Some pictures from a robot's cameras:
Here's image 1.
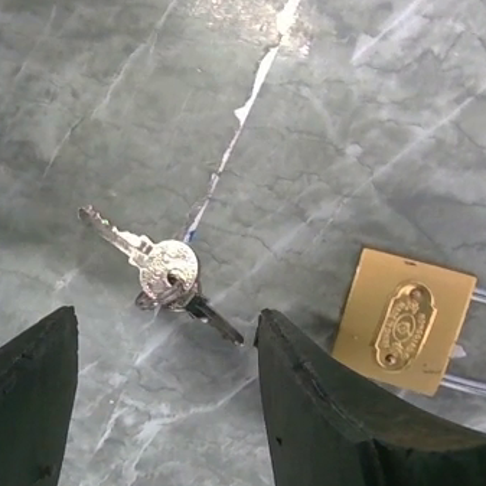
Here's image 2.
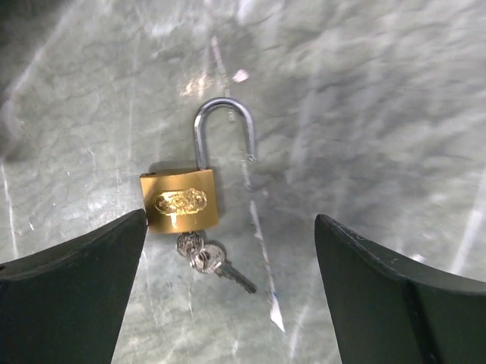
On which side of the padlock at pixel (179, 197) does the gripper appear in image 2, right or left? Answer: Right
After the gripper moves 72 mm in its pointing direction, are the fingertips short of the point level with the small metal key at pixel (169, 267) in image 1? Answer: No
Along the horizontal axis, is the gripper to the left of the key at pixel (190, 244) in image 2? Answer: No
